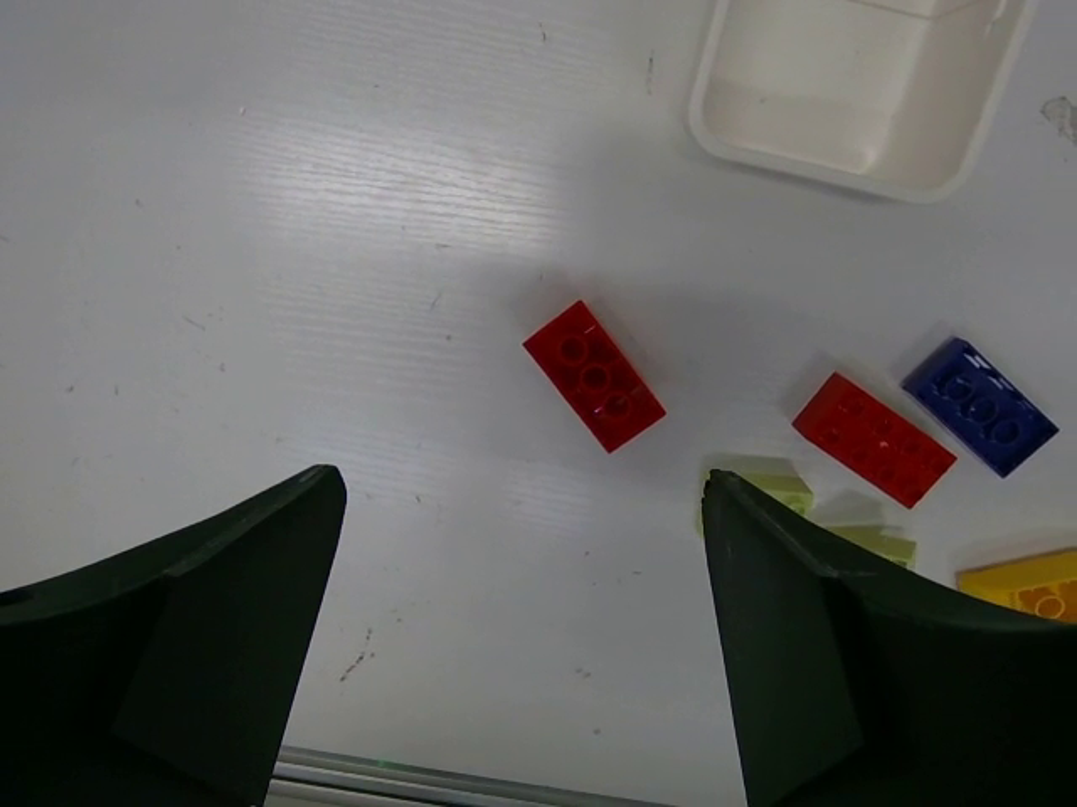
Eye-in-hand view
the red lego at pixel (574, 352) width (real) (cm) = 3.1
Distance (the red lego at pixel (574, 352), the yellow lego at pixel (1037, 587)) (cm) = 24.6
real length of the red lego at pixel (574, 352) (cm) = 6.2
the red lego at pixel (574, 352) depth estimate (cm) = 28.6
